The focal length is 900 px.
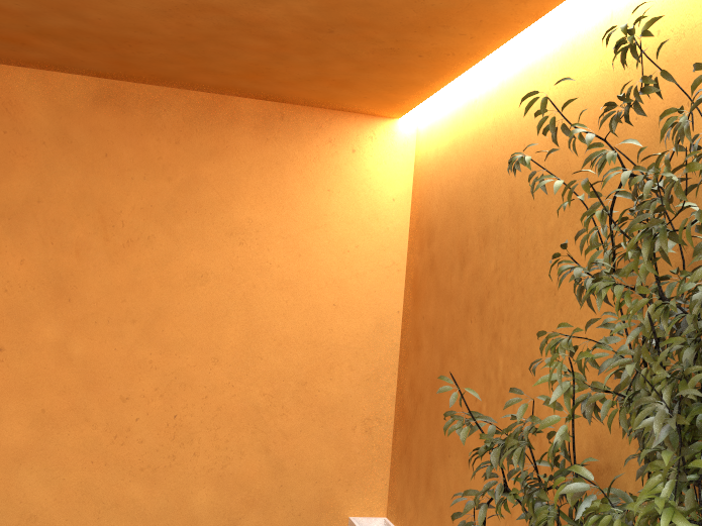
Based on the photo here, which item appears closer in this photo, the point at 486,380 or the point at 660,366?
the point at 660,366

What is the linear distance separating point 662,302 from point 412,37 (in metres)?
2.24

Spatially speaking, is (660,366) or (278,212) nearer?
(660,366)

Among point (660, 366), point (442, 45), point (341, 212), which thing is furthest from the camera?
point (341, 212)

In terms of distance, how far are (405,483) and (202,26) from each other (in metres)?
2.88

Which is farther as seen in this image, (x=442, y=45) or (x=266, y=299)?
(x=266, y=299)

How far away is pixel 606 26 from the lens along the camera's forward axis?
3.38 m

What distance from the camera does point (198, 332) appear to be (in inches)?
219

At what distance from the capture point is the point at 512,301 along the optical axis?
158 inches

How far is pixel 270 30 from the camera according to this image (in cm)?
423

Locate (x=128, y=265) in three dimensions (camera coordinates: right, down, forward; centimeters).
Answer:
(-134, 2, 550)

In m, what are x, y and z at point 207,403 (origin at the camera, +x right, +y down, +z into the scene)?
(-0.89, 0.87, 5.56)

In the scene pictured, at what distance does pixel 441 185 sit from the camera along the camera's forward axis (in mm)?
5247

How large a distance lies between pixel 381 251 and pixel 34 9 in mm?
2517

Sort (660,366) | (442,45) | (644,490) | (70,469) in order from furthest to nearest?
(70,469), (442,45), (660,366), (644,490)

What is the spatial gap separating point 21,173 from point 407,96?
2.30 metres

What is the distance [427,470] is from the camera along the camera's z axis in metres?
5.01

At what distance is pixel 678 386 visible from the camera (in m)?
2.03

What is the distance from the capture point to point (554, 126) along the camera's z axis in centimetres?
299

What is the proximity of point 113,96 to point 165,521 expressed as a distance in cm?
259

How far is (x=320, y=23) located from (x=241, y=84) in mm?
1369

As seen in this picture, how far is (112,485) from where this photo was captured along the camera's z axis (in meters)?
5.43

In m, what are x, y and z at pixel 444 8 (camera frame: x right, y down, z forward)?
(0.38, -1.04, 3.69)
